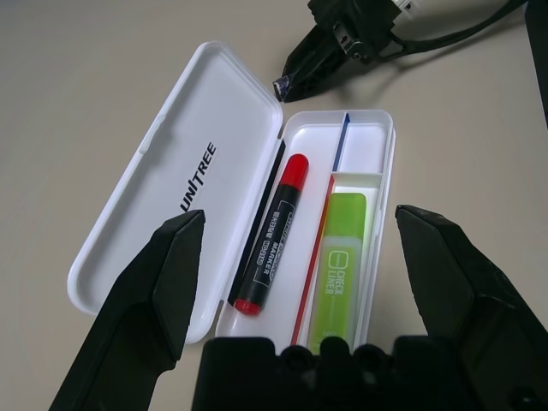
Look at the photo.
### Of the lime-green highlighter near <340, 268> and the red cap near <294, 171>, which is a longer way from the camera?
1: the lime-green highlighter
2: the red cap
2

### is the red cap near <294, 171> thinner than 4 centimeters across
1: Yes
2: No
1

